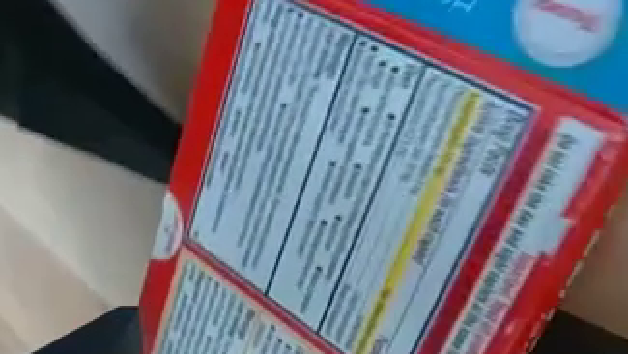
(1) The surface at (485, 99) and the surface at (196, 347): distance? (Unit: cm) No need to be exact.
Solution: 7 centimetres
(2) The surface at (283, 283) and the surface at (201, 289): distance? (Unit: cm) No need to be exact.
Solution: 2 centimetres
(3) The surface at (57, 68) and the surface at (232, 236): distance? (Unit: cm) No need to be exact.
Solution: 5 centimetres
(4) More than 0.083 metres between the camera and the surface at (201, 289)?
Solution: Yes
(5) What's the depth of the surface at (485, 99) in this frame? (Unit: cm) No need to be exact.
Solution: 8 centimetres
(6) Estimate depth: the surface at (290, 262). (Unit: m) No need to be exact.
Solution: 0.10 metres
